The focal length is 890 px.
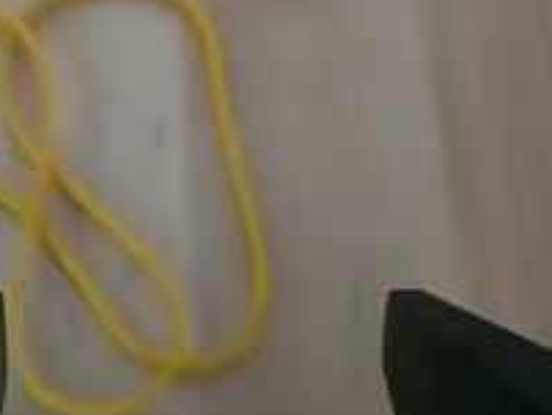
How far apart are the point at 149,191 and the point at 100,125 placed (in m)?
0.013

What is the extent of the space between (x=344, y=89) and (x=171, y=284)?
0.151 feet

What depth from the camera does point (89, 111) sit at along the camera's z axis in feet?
0.465

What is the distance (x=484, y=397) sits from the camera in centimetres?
8.9

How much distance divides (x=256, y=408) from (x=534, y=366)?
59 millimetres

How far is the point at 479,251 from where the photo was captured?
0.157m

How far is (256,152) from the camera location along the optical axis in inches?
5.87

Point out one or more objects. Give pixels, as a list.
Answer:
- loose yellow rubber band [72, 188]

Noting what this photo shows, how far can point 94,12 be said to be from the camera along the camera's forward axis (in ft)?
0.479

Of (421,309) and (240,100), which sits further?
(240,100)

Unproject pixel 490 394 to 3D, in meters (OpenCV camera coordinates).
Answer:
(0.019, 0.017, 0.088)

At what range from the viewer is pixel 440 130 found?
0.526 feet

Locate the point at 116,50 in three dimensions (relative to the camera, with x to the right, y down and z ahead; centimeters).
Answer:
(-2.7, -2.6, 14.6)

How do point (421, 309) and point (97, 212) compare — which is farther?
point (97, 212)

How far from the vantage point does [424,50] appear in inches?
6.43

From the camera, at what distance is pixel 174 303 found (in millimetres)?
139

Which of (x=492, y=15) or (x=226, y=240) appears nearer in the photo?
(x=226, y=240)

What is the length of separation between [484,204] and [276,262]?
3.9 centimetres
